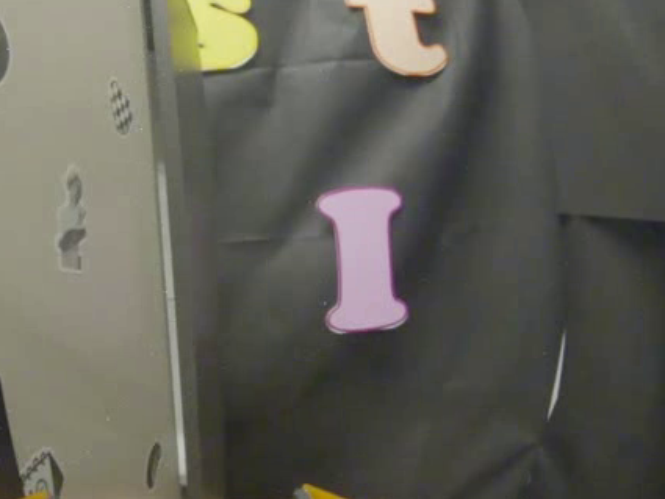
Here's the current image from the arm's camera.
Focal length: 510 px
Input: Distance from camera to pixel column 330, row 399: does it exceed 50 cm? Return a boolean.
Output: true
Input: Camera-to-pixel column 301, row 183 range? Roughly is fine.
Output: 108 cm
Input: Pixel column 177, row 376 from pixel column 506, row 426, distance? Roughly is fine.
Output: 107 cm
Input: Determine the distance from pixel column 548, row 479 to pixel column 371, row 38. Roughly is fine.
Output: 132 cm
